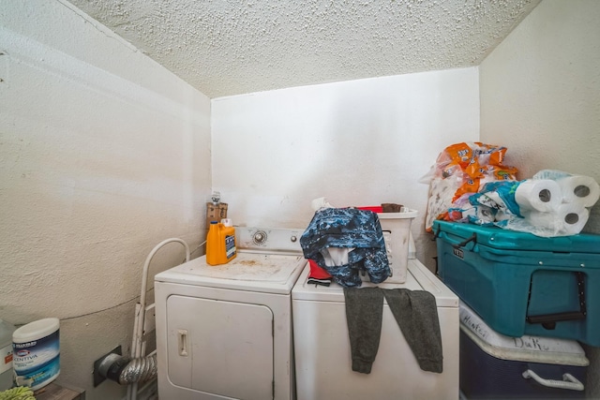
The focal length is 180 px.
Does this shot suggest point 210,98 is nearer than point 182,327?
No

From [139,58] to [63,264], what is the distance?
50.8 inches

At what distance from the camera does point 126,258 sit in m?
1.11

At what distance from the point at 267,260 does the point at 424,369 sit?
0.93m

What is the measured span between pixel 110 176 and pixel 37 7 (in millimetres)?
764

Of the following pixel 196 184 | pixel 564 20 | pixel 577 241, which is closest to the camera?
pixel 577 241

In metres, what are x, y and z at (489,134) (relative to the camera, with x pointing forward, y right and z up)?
(1.28, 1.32, 0.46)

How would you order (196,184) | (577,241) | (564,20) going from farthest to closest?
(196,184) > (564,20) > (577,241)

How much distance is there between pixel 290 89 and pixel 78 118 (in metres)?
1.38

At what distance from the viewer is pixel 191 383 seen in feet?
3.00

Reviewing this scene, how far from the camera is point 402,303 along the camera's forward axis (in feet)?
2.57

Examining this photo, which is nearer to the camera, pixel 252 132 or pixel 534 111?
pixel 534 111

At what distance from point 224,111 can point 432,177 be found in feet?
6.23

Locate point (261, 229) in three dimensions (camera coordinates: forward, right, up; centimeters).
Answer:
(142, -30, -23)

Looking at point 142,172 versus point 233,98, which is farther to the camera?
point 233,98

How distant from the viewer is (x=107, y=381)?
1.03m

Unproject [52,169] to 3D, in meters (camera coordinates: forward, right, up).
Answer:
(0.85, -1.14, 0.14)

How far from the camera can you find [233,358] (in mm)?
871

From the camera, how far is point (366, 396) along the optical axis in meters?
0.78

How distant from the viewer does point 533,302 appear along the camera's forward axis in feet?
2.42

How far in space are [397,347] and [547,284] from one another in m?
0.63

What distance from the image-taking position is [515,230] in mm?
768

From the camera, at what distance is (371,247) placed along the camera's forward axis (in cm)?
82
